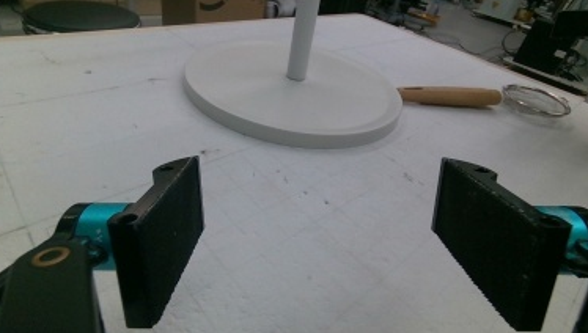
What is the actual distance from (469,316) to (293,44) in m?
0.259

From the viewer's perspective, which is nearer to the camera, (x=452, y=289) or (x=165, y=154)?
(x=452, y=289)

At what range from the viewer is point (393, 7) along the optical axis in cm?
323.8

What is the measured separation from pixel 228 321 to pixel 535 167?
305 millimetres

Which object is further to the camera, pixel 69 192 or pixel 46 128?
pixel 46 128

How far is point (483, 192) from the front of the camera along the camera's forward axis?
0.086 meters

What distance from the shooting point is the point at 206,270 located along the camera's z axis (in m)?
0.164

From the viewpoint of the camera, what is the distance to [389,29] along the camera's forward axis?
70.2 centimetres

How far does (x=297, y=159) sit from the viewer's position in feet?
0.837

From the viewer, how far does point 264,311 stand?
0.498 ft

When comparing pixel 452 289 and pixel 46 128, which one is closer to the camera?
pixel 452 289

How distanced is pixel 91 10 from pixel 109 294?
126.2cm

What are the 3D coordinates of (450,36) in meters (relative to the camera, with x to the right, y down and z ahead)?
(1.403, -1.167, 3.073)

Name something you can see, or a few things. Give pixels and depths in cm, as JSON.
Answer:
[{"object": "tall white hook stand", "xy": [296, 93], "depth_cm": 31.7}]

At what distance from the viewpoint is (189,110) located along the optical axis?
11.25 inches

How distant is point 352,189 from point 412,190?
0.047 meters

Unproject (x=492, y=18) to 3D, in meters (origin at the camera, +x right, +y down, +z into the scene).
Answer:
(2.203, -1.650, 3.793)

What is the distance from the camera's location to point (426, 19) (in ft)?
10.974
